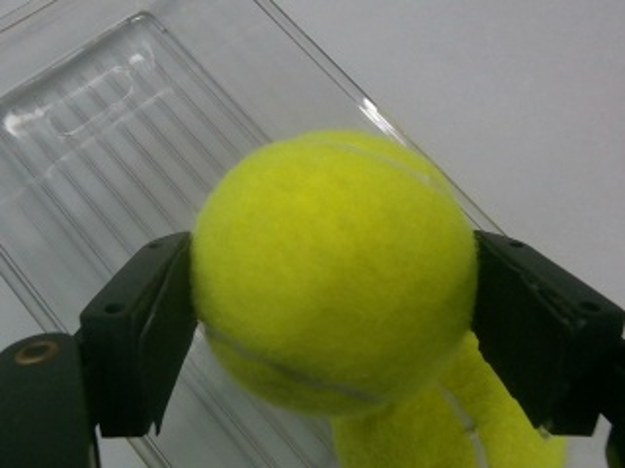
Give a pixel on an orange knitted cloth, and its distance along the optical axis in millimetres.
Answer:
No orange knitted cloth in this image.
Has the yellow tennis ball @ (334,268) got more than 50 millimetres of space between it and the camera? Yes or no?
Answer:
Yes.
Compute the norm of the vector from the spot at (252,404) to the spot at (125,369). No need to be exact.
Answer:
About 113 millimetres.
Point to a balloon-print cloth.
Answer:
Not in frame.
